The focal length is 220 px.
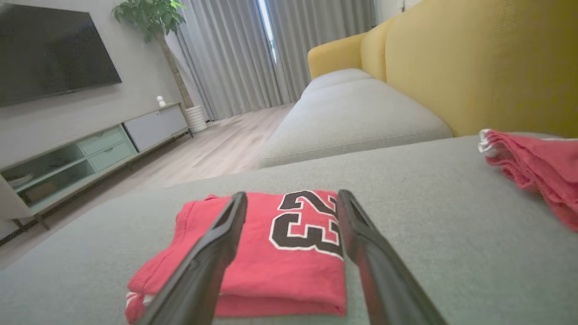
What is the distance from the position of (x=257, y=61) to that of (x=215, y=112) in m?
1.161

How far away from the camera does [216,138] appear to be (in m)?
2.664

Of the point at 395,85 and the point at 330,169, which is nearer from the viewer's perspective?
the point at 330,169

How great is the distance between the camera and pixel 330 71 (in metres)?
2.548

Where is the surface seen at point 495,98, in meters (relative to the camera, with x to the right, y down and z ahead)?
(0.439, -0.175, 0.454)

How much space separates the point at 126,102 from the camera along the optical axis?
250.6 centimetres

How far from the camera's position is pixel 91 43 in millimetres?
2114

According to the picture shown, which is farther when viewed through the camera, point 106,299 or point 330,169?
point 330,169

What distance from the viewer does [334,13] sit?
298.5 cm

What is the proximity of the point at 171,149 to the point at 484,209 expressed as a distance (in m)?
3.002

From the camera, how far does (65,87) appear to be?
6.087ft

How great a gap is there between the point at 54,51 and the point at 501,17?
2.920 metres

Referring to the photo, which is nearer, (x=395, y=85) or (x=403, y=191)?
(x=403, y=191)

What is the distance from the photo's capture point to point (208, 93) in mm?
3824

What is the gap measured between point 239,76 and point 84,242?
146.91 inches

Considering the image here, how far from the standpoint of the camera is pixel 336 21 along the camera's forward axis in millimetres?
3028

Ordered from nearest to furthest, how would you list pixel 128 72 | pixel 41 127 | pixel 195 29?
pixel 41 127
pixel 128 72
pixel 195 29

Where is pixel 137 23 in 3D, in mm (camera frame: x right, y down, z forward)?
(-1882, -1955, 2670)

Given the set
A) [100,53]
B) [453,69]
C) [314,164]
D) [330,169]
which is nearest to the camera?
[330,169]

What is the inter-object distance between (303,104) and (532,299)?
1053 mm

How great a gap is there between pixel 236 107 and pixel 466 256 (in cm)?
405.0

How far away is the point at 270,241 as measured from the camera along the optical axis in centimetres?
20.9

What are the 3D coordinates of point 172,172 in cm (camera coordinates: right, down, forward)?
(-101.3, -7.1, 191.9)
